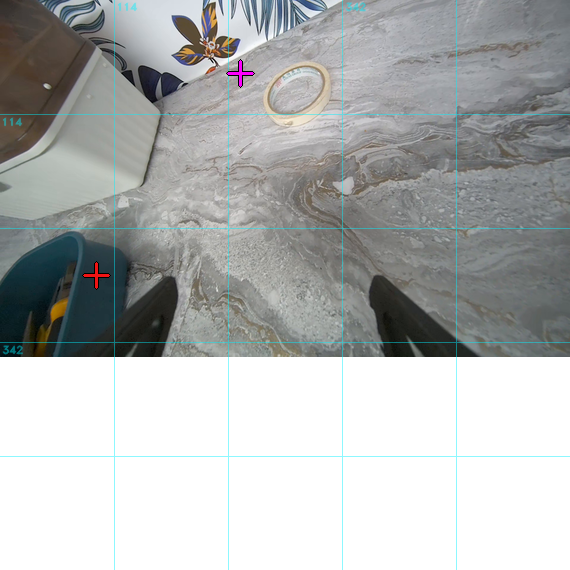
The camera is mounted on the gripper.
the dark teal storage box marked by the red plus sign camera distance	22.6cm
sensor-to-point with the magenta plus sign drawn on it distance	37.4cm
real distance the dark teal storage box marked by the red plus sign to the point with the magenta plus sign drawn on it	34.7cm
